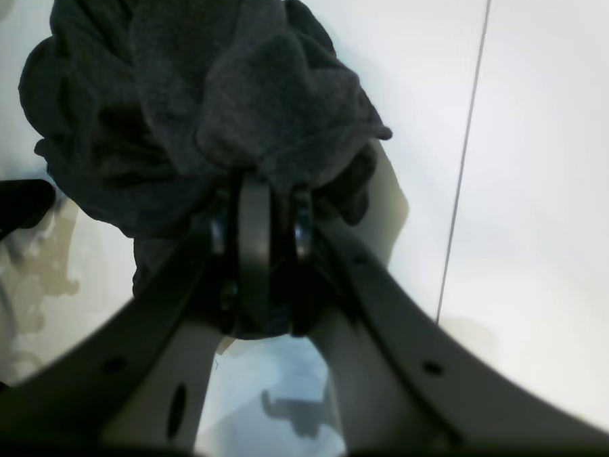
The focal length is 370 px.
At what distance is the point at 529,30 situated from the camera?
206 mm

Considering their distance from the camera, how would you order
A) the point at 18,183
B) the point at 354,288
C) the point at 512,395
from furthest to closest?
the point at 18,183 > the point at 354,288 > the point at 512,395

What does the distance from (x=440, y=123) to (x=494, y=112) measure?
0.027 metres

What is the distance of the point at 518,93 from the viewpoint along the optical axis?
207 mm

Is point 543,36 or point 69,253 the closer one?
point 543,36

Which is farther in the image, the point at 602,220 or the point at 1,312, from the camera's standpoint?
the point at 1,312

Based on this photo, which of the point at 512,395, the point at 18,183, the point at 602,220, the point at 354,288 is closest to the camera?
the point at 512,395

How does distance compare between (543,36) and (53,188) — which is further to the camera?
(53,188)

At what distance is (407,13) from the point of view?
0.228 m

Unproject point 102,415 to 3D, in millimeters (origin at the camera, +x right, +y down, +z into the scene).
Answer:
(-26, 24, 44)

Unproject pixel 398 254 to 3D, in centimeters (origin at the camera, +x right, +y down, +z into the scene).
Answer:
(5.5, 1.6, 22.7)

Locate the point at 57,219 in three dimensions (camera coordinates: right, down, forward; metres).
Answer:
(-0.243, -0.009, 0.343)

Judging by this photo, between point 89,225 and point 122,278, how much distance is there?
2.50 inches

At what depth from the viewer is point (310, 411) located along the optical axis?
246 millimetres

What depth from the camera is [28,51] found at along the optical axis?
35.5 centimetres

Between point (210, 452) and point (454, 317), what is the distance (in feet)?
0.669

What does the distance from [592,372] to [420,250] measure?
9.9 cm

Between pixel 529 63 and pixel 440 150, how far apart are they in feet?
0.196

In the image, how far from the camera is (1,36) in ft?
1.222

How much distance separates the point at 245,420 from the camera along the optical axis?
262 mm

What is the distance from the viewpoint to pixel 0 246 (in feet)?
1.243

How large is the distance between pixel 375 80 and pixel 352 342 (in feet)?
0.652

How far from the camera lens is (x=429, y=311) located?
0.221m
